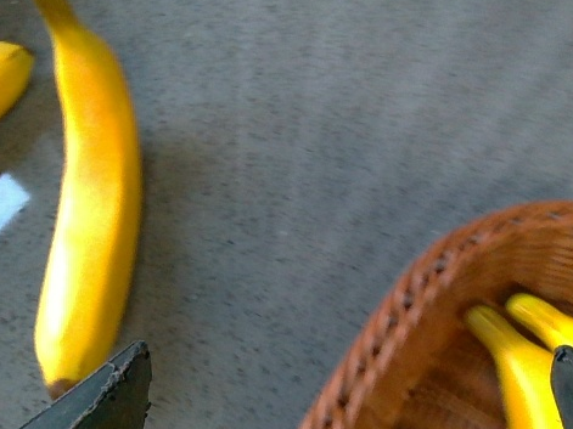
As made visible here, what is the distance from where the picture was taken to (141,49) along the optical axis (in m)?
0.34

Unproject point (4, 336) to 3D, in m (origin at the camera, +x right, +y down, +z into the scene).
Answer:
(-0.148, 0.064, 0.256)

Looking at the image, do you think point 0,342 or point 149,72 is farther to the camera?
point 149,72

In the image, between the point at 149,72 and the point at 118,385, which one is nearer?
the point at 118,385

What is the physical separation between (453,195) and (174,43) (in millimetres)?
214

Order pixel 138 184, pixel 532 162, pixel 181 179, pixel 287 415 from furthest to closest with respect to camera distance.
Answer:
pixel 532 162
pixel 181 179
pixel 138 184
pixel 287 415

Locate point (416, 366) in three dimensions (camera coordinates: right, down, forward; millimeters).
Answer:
(67, 78, 241)

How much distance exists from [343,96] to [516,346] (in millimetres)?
197

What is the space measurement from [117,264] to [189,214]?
5.9cm

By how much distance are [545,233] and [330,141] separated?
144mm

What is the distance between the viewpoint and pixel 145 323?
26.3 centimetres

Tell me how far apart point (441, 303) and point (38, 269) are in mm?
216

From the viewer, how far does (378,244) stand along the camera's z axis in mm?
290

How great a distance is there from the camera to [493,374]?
24.7 centimetres

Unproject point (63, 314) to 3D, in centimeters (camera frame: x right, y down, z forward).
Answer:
(-10.2, 4.6, 22.4)

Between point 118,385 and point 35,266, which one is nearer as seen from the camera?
point 118,385

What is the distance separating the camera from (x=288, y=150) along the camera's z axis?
0.32 m

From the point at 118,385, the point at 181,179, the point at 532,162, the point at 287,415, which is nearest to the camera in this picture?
the point at 118,385

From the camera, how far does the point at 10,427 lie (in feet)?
0.78

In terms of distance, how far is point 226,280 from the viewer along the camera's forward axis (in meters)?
0.28

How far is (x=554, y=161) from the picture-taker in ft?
1.07

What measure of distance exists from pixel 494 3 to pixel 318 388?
0.33m

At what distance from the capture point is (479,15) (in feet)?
1.25
